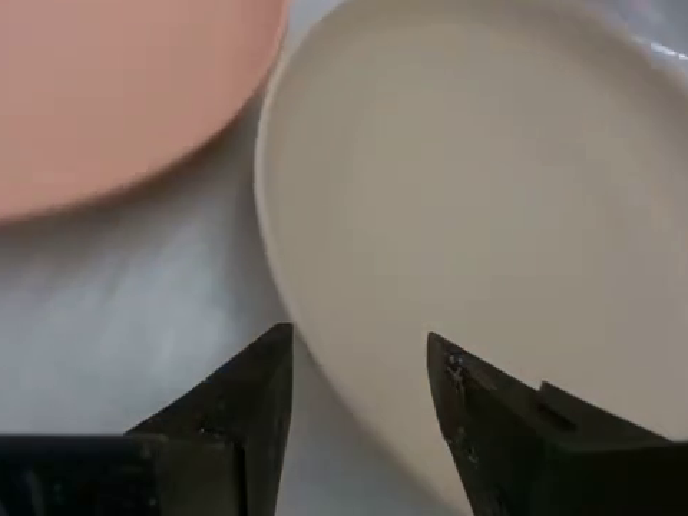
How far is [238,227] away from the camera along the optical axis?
139 millimetres

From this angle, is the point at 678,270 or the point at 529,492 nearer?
the point at 529,492

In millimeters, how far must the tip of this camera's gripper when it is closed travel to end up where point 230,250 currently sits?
49

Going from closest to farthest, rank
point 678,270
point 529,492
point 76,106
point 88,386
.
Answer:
point 529,492, point 88,386, point 76,106, point 678,270

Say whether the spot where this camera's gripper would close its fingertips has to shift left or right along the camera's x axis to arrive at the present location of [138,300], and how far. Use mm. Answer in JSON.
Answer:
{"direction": "left", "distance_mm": 57}

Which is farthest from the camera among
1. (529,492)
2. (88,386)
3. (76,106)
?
(76,106)

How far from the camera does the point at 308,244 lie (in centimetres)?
14.7

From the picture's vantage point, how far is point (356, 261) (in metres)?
0.15

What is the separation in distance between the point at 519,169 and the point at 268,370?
0.15m

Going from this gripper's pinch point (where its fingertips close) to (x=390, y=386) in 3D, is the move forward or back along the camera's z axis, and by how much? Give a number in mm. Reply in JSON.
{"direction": "forward", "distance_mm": 30}

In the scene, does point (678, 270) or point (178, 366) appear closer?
point (178, 366)

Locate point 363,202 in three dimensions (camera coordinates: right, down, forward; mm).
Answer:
(6, -19, 161)

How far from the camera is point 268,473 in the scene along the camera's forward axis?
0.256 ft

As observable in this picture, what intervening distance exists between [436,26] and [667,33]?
0.443 ft

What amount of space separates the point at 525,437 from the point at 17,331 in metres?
0.12

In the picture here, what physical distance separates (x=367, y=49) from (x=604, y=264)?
124mm

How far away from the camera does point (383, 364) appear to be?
141mm

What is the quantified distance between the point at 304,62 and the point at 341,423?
0.12 meters

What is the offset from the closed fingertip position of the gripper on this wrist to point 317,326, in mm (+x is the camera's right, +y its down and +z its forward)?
(-10, 1, 28)

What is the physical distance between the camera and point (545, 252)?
0.594 ft

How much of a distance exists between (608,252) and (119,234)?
0.586ft

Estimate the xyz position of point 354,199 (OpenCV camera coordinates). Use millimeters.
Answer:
(3, -20, 160)

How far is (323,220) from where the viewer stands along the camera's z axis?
0.499 ft

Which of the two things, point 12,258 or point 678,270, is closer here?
point 12,258

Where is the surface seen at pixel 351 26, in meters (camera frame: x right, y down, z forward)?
(0.003, -0.088, 0.178)

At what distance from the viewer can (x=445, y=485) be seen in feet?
0.44

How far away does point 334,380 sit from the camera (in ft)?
0.43
